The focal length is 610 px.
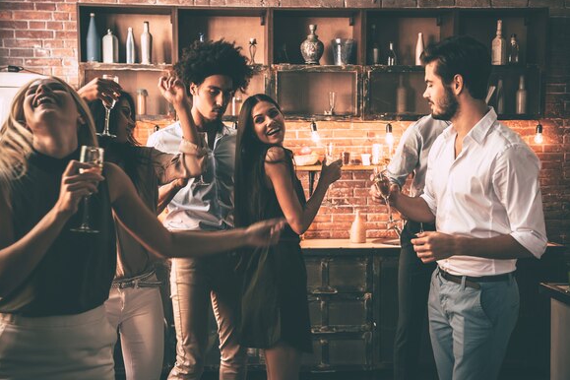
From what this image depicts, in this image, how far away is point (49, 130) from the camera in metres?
1.54

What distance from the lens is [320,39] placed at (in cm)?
504

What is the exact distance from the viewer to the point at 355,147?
16.7 feet

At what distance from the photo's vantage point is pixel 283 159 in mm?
2520

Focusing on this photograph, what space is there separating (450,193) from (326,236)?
2834 mm

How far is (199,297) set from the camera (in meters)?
2.74

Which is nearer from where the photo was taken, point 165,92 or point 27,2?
point 165,92

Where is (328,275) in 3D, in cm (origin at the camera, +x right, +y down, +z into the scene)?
(31, 60, 428)

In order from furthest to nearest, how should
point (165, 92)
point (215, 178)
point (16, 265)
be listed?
point (215, 178)
point (165, 92)
point (16, 265)

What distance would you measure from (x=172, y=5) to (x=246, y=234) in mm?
3322

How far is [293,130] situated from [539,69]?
1985mm

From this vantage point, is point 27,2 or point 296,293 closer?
point 296,293

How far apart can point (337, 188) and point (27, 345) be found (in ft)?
12.3

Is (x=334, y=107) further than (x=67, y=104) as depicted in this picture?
Yes

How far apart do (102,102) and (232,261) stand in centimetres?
89

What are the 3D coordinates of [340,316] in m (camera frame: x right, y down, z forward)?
(0.39, 0.89, 4.28)

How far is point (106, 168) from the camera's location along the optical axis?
64.8 inches

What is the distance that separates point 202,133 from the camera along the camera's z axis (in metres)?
2.86

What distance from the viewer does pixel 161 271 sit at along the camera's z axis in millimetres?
4169

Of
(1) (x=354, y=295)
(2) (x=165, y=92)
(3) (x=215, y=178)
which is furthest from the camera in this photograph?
(1) (x=354, y=295)

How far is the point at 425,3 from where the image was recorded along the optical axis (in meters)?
5.03

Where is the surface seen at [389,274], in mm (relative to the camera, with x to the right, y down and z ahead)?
(735, 593, 4283)

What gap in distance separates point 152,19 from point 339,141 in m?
1.82
